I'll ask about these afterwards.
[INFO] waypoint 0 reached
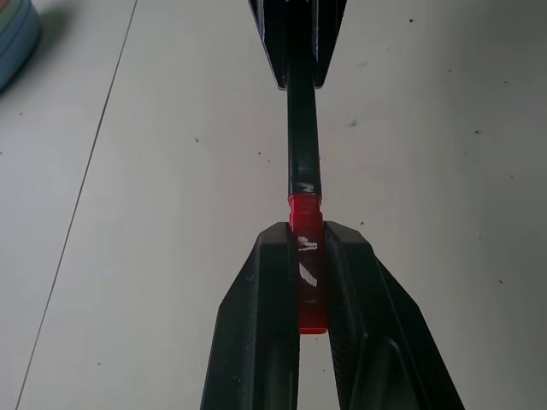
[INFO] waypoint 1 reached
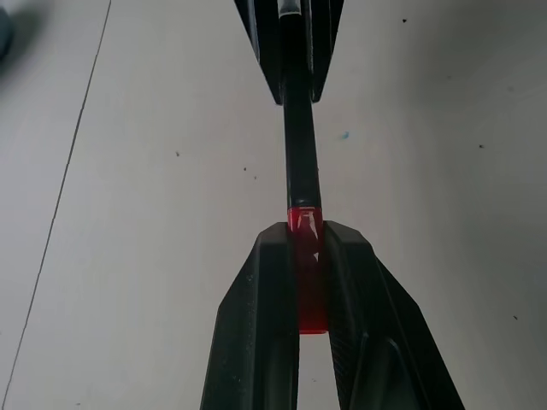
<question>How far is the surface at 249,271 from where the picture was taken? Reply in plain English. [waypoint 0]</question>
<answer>Depth: 7.4 cm.</answer>
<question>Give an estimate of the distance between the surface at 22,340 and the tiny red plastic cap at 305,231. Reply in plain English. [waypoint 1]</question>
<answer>About 19.5 cm, straight-line.</answer>
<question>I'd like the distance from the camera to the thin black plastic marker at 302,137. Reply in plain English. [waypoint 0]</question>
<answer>The depth is 9.9 cm.</answer>
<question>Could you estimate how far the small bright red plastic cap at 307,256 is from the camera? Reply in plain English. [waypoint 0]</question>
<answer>Roughly 8.9 cm.</answer>
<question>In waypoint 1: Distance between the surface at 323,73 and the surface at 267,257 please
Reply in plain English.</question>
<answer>About 6.7 cm, straight-line.</answer>
